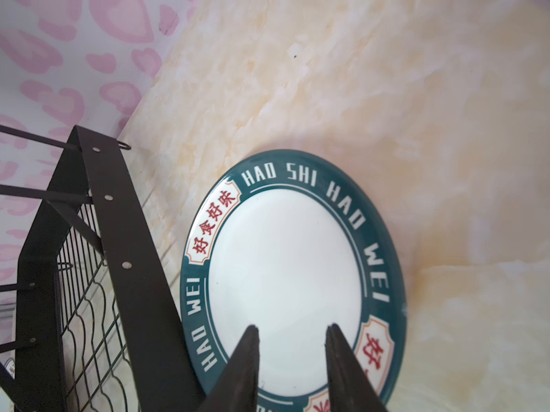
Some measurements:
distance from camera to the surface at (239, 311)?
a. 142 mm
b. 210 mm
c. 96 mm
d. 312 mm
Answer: b. 210 mm
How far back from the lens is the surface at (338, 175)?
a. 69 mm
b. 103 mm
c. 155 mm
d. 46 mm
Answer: c. 155 mm
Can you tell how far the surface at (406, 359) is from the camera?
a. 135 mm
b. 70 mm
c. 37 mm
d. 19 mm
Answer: a. 135 mm
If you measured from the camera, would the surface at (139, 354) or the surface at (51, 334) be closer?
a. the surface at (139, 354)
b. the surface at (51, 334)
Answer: a. the surface at (139, 354)
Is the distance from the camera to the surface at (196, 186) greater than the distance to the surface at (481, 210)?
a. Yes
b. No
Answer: a. Yes
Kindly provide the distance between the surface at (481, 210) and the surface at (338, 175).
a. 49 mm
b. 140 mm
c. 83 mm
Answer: c. 83 mm
